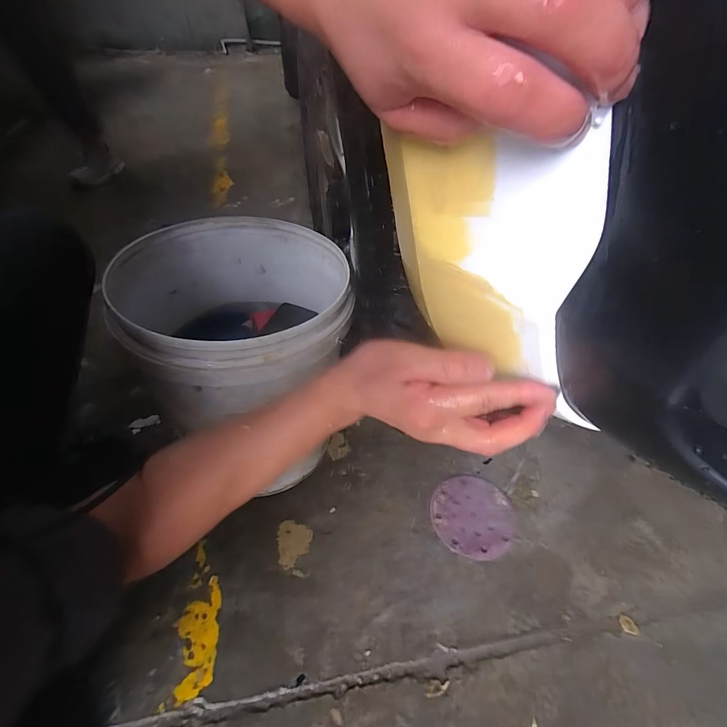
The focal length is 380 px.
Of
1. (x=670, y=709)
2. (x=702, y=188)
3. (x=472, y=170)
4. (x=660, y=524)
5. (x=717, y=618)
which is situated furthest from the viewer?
(x=660, y=524)

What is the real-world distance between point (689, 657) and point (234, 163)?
2.399 m

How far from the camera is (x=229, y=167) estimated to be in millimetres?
1984

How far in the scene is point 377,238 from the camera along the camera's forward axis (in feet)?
1.363

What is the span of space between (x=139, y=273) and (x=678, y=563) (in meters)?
0.956

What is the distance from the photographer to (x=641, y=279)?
0.177 meters

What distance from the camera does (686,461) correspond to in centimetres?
19.0

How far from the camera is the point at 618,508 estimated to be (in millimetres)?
671

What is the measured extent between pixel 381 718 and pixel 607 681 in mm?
309

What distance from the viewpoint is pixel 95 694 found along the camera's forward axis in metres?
0.465

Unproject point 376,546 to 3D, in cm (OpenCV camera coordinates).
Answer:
(2.1, 29.5, 60.9)

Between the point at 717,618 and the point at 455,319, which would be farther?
the point at 717,618

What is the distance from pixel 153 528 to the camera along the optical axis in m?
0.303

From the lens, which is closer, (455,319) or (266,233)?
(455,319)

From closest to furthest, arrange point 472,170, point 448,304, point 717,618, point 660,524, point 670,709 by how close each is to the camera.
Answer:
1. point 472,170
2. point 448,304
3. point 670,709
4. point 717,618
5. point 660,524

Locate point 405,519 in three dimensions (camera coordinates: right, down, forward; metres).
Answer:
(0.071, 0.266, 0.642)

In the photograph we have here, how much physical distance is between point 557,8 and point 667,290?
4.70 inches

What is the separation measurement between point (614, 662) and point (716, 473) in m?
0.521

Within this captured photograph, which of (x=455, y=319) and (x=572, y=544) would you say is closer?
(x=455, y=319)

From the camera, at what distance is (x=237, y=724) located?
18.08 inches

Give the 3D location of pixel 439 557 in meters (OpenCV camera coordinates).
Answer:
(0.122, 0.312, 0.605)

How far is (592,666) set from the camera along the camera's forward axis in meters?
0.518

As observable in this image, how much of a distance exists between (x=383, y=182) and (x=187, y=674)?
65.2 centimetres
